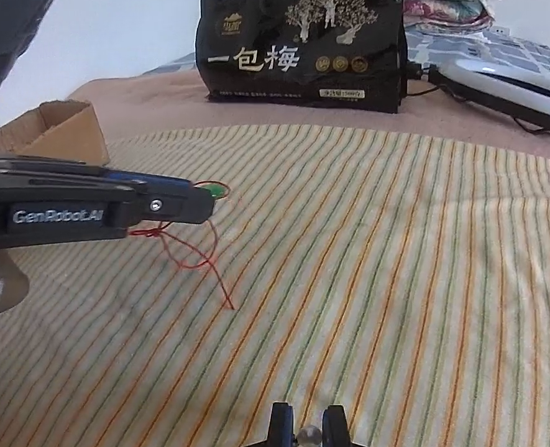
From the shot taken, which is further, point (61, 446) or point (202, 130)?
point (202, 130)

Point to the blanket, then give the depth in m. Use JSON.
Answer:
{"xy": [422, 286], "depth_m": 0.181}

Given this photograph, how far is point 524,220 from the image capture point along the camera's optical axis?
216 millimetres

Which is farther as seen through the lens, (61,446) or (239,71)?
(239,71)

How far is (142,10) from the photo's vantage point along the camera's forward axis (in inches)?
32.52

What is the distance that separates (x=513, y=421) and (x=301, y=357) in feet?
0.319

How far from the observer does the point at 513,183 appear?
0.250 metres

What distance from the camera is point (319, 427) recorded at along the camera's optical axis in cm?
13.2

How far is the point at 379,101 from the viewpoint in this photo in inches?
15.25

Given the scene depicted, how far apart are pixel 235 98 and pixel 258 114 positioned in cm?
8.3

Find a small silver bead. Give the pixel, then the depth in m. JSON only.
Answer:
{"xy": [309, 434], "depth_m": 0.130}

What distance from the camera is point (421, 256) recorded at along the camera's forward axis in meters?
0.200

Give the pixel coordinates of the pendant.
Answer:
[215,191]

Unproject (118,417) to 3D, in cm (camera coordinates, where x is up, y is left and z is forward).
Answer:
(-8.3, 7.3, 14.6)

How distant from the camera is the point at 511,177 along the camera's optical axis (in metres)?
0.256

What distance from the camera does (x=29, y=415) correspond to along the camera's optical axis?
0.488 ft

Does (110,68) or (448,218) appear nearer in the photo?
(448,218)

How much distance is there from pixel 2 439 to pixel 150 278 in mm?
127

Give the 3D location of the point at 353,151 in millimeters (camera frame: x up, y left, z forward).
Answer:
(60, -62, 302)

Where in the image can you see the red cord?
(199, 255)

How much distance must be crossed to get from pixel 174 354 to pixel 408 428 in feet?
0.364
